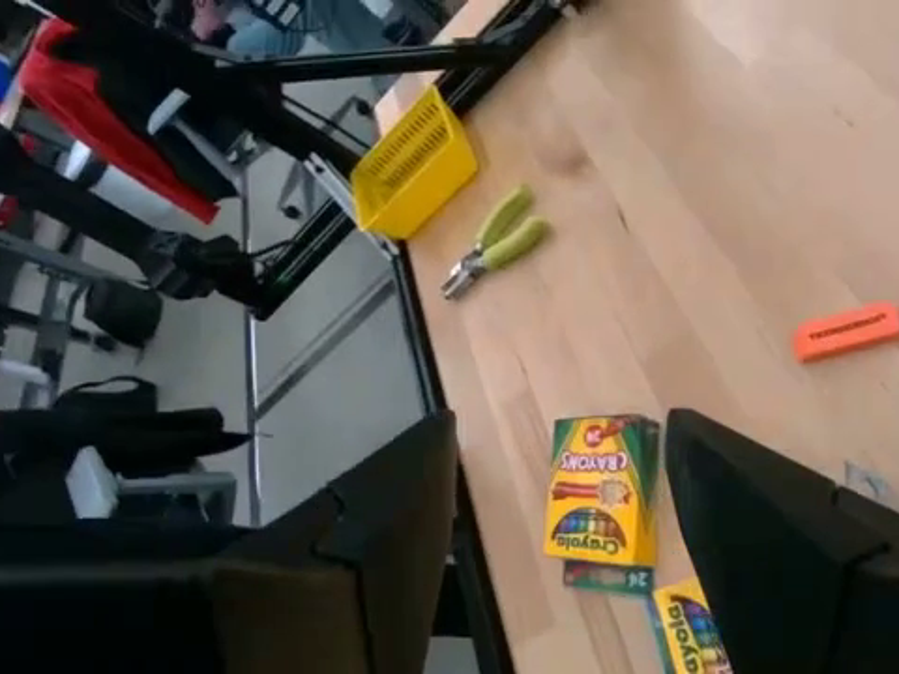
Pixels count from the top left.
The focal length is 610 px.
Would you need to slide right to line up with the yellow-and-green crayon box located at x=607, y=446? yes
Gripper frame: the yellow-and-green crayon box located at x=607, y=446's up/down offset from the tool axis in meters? down by 0.163
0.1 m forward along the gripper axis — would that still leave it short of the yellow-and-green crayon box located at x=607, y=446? yes
